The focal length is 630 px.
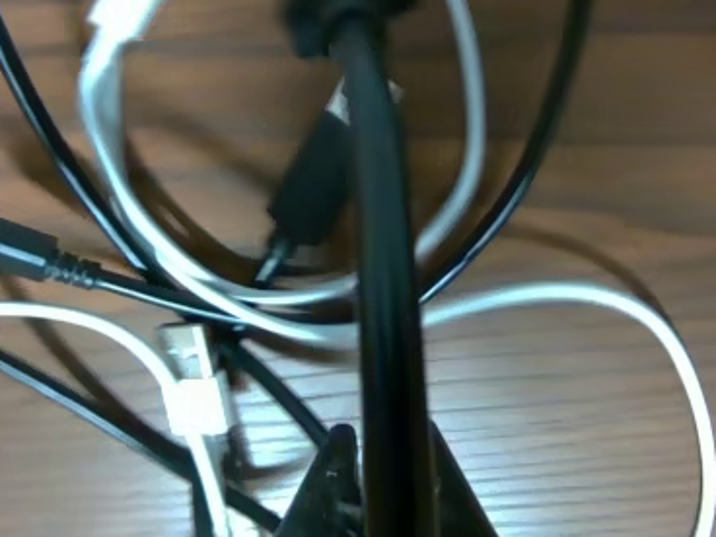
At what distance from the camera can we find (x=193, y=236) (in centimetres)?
15.2

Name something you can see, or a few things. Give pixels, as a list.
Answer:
- black cable (374, 209)

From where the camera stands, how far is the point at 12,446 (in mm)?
162

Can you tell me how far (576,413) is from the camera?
0.151 meters

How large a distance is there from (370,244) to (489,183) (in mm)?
68

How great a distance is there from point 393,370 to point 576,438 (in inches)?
3.60

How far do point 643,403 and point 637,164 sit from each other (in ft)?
0.187

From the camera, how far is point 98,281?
144 millimetres

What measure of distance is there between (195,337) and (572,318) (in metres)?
0.089

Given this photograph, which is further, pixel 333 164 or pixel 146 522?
pixel 146 522

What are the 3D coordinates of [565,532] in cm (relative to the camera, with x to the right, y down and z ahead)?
(5.1, 6.5, 15.4)

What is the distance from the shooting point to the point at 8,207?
0.507ft

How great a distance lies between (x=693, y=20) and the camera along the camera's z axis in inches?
5.48

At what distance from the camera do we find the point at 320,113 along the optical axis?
5.69 inches

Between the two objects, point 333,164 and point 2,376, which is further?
point 2,376

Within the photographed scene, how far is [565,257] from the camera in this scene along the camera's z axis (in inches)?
5.79

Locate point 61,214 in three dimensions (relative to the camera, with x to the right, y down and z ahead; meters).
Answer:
(-0.072, -0.013, 0.154)
